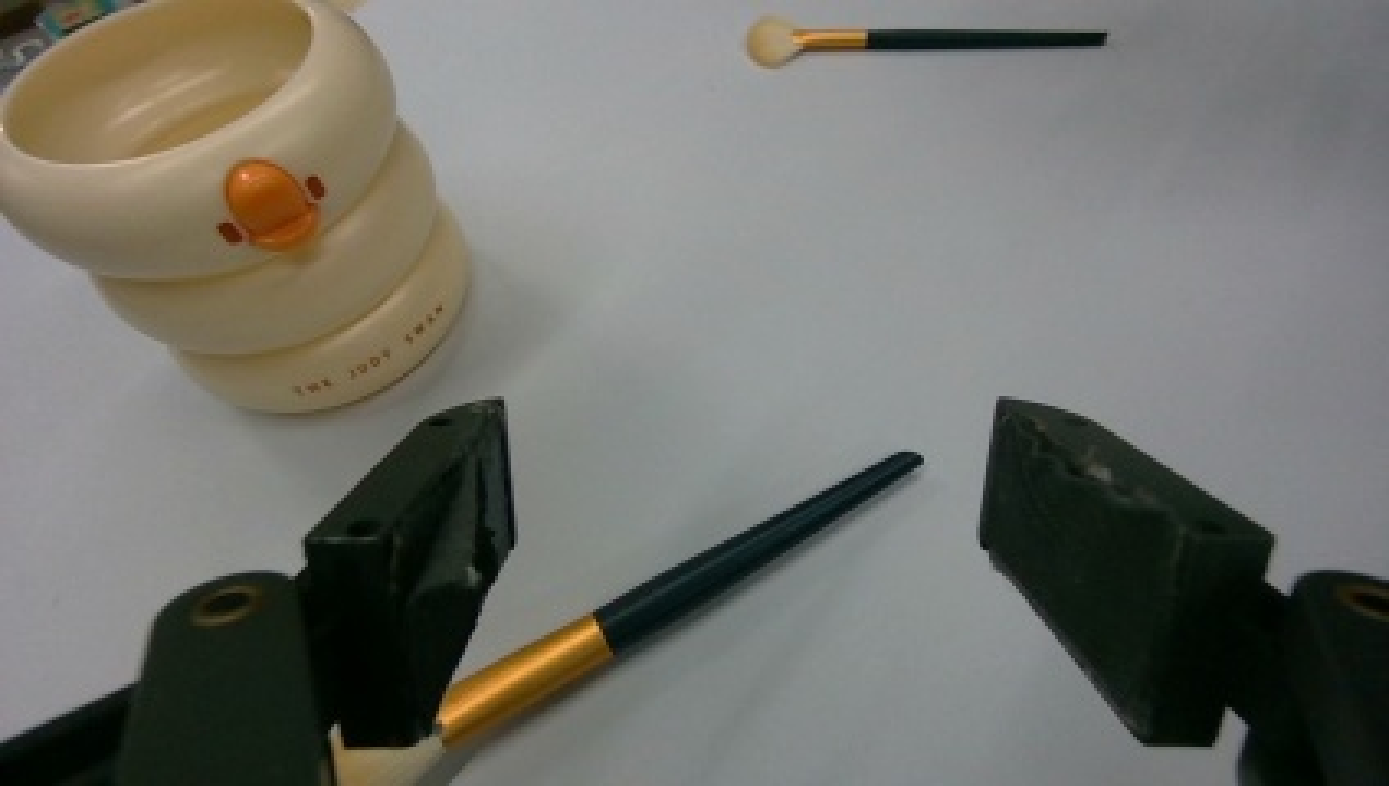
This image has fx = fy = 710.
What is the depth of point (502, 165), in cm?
31.1
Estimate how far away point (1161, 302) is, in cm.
24.4
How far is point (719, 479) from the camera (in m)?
0.218
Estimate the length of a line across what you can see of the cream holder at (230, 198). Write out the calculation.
Physical size ≈ 10.3 cm
Edge pixels: (128, 323), (372, 45)
Size in the image = √((372 - 128)² + (323 - 45)²) = 370 px
